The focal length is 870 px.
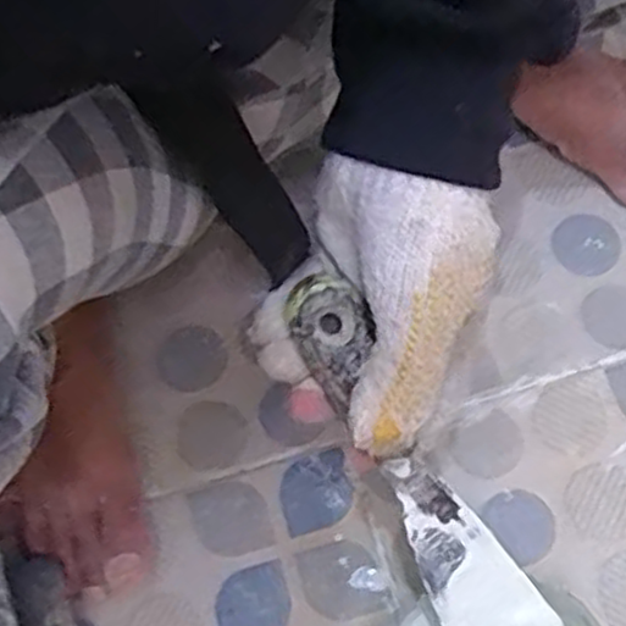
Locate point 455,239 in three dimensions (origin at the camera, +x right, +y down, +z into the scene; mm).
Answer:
(50, -25, 304)

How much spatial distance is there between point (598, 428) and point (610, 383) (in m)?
0.03

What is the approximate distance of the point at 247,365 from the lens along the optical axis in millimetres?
525

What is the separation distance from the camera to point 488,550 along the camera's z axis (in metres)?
0.37

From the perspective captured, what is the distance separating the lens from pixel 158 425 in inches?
20.07

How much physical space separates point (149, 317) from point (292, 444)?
0.404ft

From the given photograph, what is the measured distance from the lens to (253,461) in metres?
0.50

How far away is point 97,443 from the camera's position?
48.0cm

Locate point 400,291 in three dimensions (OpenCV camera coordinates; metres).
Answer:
(0.031, -0.007, 0.303)

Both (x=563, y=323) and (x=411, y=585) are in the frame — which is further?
(x=563, y=323)

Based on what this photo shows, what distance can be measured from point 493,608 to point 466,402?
15.2 centimetres

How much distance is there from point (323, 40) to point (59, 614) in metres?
0.31

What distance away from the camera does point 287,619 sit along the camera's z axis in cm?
46.4

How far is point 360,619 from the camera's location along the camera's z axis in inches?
18.09

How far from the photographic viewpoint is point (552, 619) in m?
0.38

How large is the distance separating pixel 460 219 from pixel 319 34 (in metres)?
0.12

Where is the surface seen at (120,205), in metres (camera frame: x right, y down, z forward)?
(-0.066, -0.037, 0.308)

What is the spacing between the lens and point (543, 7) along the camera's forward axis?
290 mm
